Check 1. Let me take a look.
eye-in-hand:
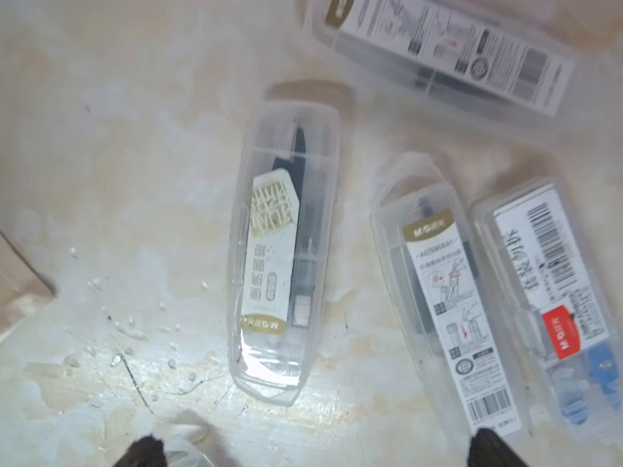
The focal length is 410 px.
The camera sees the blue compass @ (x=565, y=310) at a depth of 20.2 cm.
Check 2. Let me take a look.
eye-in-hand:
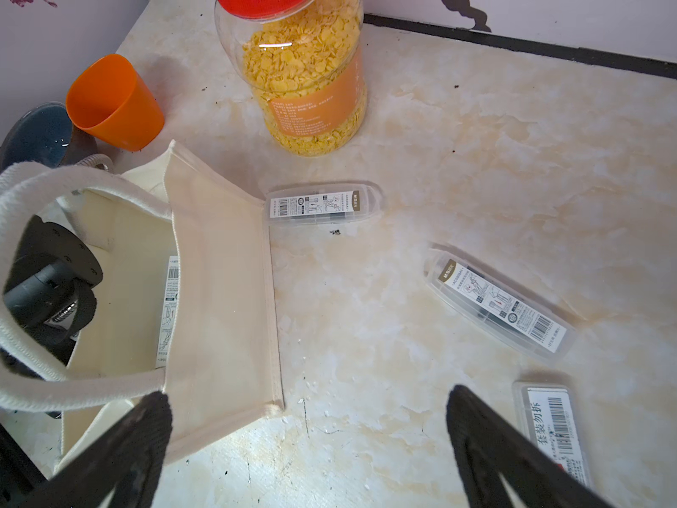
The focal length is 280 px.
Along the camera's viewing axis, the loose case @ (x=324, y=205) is 34.5 cm out.
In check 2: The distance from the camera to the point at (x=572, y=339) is 30.0 cm.
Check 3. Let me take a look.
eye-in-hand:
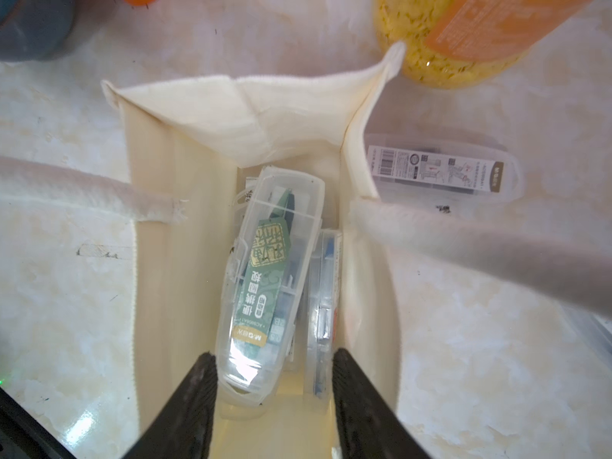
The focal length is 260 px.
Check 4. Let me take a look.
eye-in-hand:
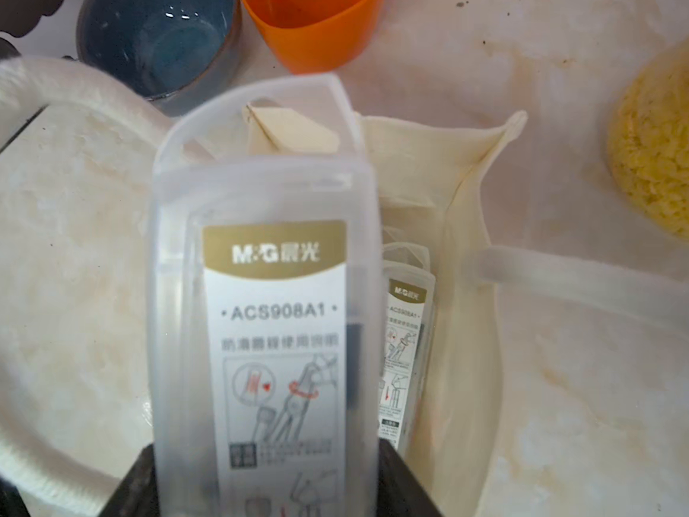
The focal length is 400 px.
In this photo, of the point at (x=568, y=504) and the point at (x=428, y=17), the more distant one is the point at (x=428, y=17).
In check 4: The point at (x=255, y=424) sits 7.2 cm from the camera.
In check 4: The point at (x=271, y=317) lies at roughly 7.0 cm from the camera.
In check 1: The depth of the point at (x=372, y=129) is 20.7 cm.
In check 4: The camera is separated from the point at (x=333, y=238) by 7.1 cm.
